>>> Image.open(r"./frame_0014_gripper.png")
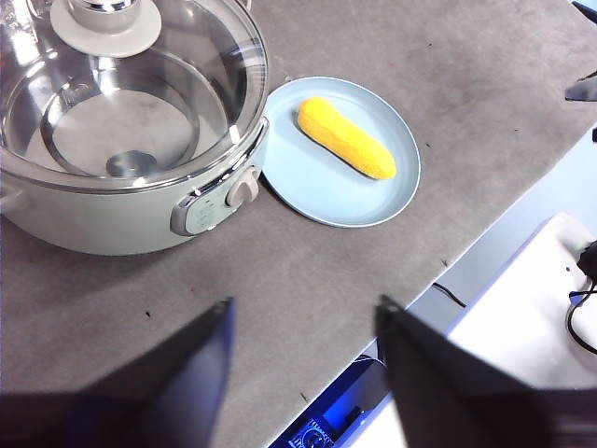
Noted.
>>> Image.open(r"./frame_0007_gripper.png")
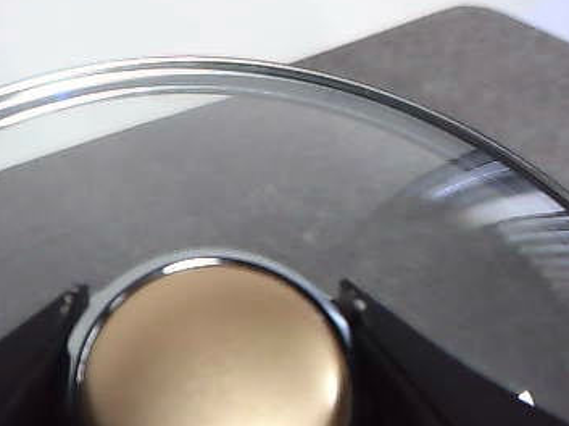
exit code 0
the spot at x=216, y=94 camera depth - 7.9 in
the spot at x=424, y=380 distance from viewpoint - 3.8 in
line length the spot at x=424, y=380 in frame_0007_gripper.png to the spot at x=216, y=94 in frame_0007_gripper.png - 4.8 in
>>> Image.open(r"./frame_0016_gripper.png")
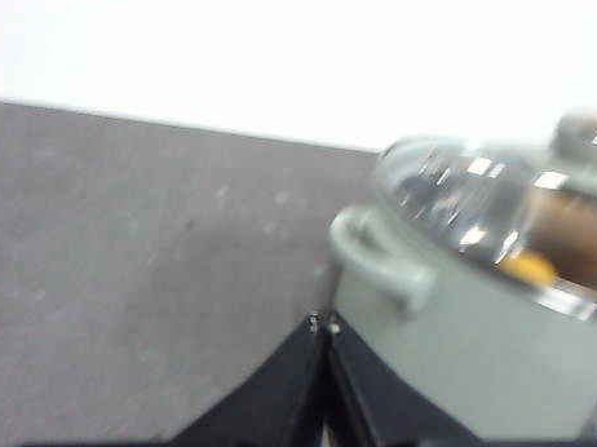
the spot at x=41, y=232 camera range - 19.9 in
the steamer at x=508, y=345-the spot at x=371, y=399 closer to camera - the spot at x=371, y=399
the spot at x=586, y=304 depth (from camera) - 10.3 in
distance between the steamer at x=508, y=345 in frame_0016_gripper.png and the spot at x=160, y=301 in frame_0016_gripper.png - 10.3 in
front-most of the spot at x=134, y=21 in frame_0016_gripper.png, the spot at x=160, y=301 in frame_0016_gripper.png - the spot at x=160, y=301 in frame_0016_gripper.png
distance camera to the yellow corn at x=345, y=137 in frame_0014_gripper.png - 18.9 in
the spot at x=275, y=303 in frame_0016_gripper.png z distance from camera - 18.4 in
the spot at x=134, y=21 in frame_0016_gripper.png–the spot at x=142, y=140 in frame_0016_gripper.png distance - 6.1 in
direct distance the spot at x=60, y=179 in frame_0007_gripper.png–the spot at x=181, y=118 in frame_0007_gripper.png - 5.7 in
